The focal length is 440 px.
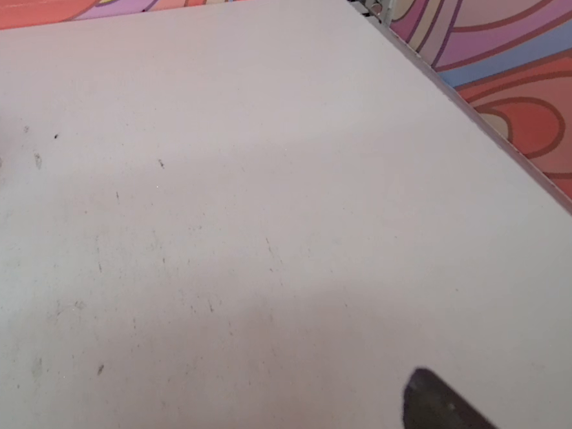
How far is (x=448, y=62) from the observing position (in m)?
0.41

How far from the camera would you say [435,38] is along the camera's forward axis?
1.376 ft

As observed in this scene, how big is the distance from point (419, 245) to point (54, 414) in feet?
0.59

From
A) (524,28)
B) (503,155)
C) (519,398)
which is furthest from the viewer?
(524,28)

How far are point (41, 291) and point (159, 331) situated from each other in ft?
0.19

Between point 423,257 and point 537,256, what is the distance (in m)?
0.06

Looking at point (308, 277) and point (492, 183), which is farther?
point (492, 183)

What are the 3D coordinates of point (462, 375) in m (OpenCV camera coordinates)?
(0.067, 0.058, 0.204)

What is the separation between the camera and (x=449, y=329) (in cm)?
21.5

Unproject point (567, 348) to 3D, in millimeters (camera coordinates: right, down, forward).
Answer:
(112, 49, 221)

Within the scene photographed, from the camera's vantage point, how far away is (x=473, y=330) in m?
0.22

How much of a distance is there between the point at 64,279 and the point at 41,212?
0.143 feet

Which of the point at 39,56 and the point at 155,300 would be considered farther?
the point at 39,56

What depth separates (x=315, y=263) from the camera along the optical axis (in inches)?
8.83

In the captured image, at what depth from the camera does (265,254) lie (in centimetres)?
22.2

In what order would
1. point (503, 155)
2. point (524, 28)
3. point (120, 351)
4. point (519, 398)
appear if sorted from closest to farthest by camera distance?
point (120, 351) < point (519, 398) < point (503, 155) < point (524, 28)

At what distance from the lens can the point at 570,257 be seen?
252mm

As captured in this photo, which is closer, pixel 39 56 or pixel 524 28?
pixel 39 56

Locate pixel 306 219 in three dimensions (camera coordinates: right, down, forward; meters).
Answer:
(0.008, 0.001, 0.240)

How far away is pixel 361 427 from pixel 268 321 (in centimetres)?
4.9

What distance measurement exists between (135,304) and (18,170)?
11.1 cm

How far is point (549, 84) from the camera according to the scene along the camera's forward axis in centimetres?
33.6

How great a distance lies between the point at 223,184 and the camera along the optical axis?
24.6cm
